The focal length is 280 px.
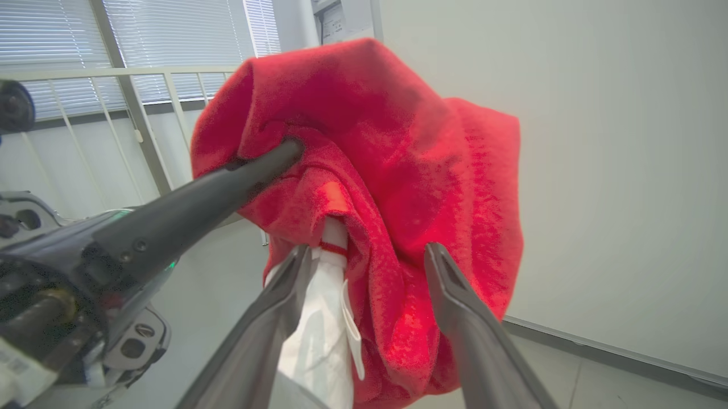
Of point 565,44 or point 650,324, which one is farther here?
point 650,324

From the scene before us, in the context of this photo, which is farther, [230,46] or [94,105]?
[230,46]

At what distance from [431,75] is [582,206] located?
0.432 meters

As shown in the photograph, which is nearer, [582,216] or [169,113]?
[582,216]

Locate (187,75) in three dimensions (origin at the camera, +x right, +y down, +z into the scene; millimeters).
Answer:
(-1333, -1151, 2042)

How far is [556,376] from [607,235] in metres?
0.367

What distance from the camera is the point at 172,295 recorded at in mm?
1306

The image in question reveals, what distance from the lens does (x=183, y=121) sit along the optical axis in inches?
81.54

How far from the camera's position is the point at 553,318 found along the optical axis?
0.686 meters

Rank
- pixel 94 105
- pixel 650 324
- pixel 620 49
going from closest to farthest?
pixel 620 49 < pixel 650 324 < pixel 94 105

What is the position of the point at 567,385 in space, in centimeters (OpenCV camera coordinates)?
(47.7, 37.3, 63.3)

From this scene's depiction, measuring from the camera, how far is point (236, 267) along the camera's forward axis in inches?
58.60

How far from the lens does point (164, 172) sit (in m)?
2.078

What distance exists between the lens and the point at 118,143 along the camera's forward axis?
181.8 centimetres

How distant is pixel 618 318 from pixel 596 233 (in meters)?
0.207

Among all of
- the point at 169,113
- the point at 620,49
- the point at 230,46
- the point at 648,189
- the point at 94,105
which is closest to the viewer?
the point at 620,49

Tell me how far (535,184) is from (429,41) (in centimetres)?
39.8

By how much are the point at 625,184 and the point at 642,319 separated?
0.300 metres

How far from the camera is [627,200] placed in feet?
1.665

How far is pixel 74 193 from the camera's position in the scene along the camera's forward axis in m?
1.735

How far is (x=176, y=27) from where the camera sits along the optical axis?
1.932 m

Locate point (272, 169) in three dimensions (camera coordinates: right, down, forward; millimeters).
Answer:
(-38, -24, 113)

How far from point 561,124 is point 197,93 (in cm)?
246.7
